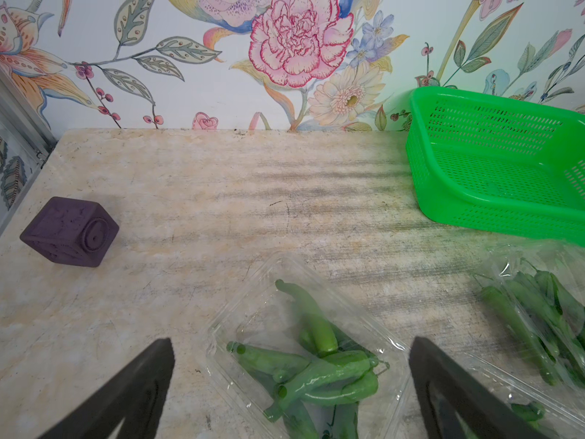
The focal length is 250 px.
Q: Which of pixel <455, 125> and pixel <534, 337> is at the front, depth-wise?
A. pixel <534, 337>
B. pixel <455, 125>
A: A
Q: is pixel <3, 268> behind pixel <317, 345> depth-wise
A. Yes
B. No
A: A
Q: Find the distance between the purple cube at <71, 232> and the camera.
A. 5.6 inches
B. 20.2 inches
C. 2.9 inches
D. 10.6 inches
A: D
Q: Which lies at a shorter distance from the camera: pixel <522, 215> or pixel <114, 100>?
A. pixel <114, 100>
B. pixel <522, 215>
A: B
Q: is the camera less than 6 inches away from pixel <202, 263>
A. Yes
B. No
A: B
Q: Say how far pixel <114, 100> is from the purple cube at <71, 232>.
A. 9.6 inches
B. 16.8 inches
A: A
